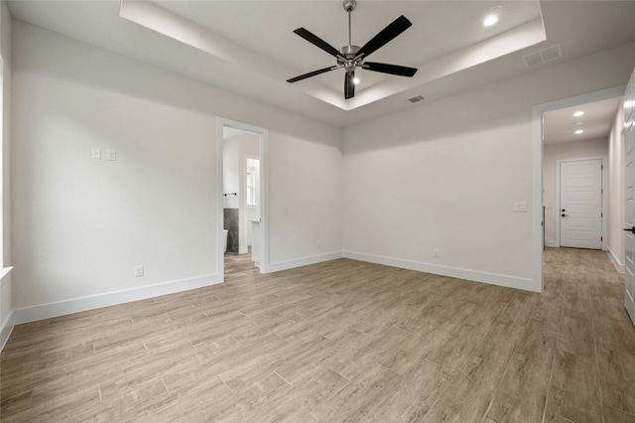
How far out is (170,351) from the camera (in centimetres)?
206

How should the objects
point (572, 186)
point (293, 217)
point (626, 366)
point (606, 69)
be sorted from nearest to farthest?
point (626, 366) < point (606, 69) < point (293, 217) < point (572, 186)

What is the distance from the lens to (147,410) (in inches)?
56.9

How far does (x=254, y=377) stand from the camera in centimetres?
173

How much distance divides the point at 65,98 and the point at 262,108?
2.47 meters

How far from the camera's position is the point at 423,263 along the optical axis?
179 inches

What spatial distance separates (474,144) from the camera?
400cm

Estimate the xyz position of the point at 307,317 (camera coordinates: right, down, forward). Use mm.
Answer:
(-109, 1108, 2701)

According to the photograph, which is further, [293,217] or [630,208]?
[293,217]

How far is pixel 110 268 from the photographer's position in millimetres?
2994

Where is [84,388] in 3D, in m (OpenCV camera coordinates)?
(-1.47, 1.12, 1.62)

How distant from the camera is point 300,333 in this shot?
7.74ft

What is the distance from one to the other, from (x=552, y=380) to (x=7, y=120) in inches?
192

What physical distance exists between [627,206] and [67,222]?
605cm

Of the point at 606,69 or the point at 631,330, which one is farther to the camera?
the point at 606,69

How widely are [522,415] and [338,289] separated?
2.34 m

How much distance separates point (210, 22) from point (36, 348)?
349 cm

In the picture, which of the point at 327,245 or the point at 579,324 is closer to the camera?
the point at 579,324

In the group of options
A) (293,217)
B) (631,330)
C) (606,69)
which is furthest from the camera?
(293,217)

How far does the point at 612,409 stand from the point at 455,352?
82cm

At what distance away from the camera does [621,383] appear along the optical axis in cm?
167

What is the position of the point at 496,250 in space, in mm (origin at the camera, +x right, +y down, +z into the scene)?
(2635, 577, 3789)

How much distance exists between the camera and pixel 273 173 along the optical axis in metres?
4.62
